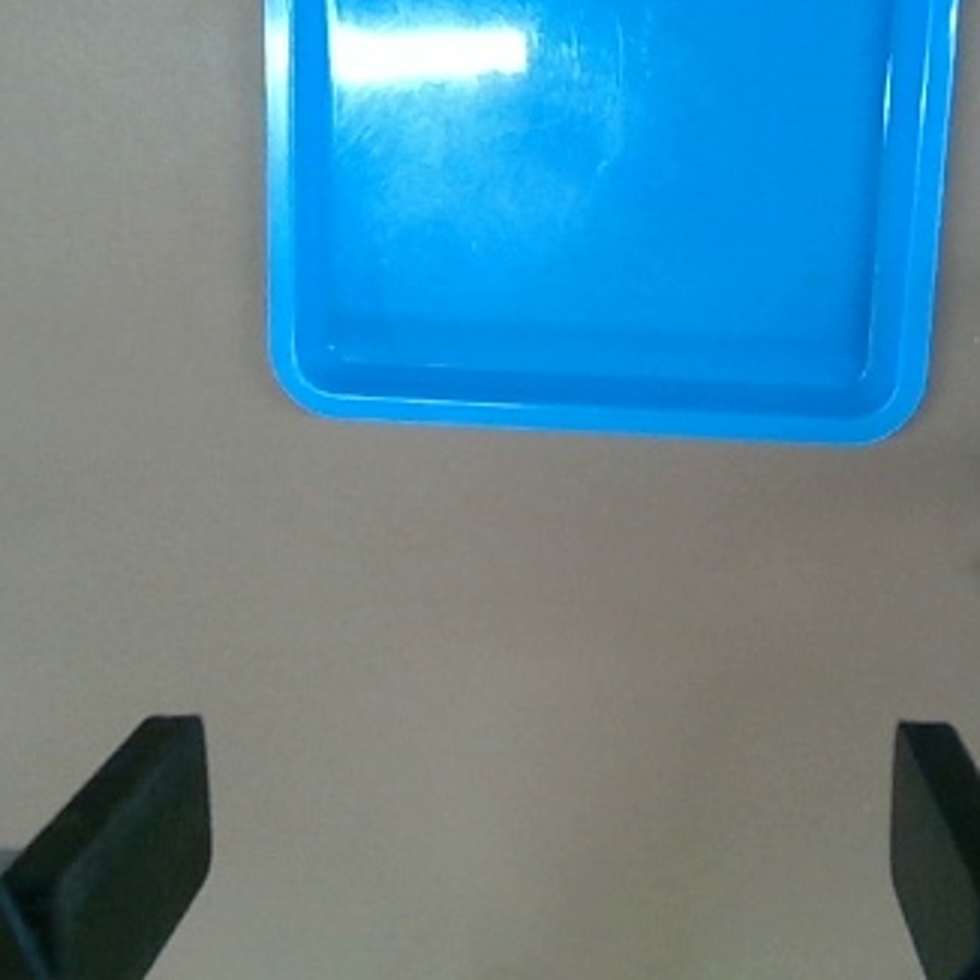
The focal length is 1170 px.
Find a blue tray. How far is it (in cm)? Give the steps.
Location: (608, 139)
Opposite edges: (268, 150), (941, 172)
Span in pixels = √((941 - 268)² + (172 - 150)²) = 673 px
Real span ≈ 33.3 cm
Distance = focal length × real span / span in pixels = 1170 × 33.3 / 673 = 57.9 cm
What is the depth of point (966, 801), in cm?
12.8
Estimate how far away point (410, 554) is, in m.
0.64
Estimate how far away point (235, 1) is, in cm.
59.2
